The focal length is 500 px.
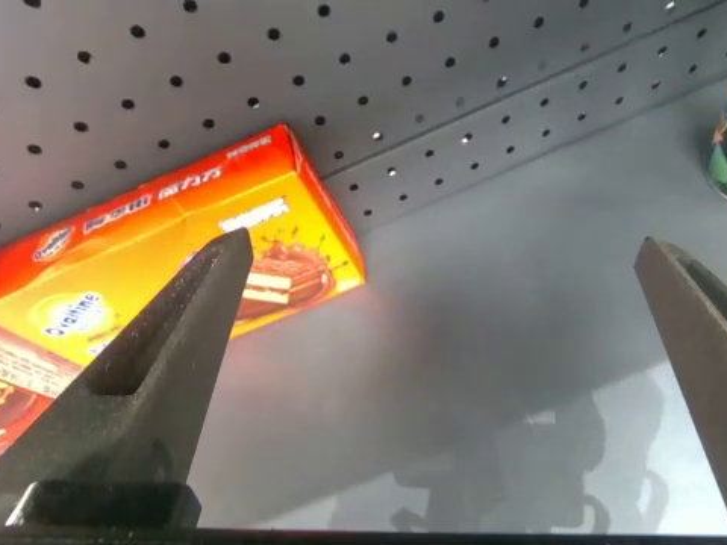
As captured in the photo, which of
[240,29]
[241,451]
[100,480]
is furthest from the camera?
[241,451]

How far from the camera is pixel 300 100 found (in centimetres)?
25.0

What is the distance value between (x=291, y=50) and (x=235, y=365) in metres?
0.178

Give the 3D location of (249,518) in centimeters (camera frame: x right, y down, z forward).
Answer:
(-5.7, 12.3, 25.1)

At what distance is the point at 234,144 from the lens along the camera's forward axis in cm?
25.5

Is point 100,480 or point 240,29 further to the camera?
point 240,29

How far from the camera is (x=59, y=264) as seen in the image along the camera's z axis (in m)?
0.245

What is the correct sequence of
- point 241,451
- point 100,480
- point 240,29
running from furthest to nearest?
point 241,451 → point 240,29 → point 100,480

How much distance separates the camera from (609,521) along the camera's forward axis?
19.8 centimetres

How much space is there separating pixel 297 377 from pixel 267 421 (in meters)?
0.028

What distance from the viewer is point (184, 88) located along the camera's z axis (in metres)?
0.233

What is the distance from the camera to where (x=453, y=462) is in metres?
0.233

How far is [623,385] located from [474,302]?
8.7 cm

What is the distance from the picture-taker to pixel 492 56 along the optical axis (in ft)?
0.838

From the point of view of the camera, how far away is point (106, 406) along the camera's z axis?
0.263 feet

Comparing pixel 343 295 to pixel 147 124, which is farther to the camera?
pixel 343 295

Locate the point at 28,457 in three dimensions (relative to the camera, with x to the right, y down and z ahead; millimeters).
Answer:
(-47, 26, 72)

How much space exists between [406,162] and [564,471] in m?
0.185

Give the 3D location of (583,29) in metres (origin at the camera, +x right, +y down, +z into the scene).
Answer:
(0.117, -0.129, 0.255)

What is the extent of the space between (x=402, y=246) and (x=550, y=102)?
0.402 feet

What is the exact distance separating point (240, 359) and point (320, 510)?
10.4cm

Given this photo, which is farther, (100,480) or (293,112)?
(293,112)

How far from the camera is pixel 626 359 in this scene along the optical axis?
9.14 inches
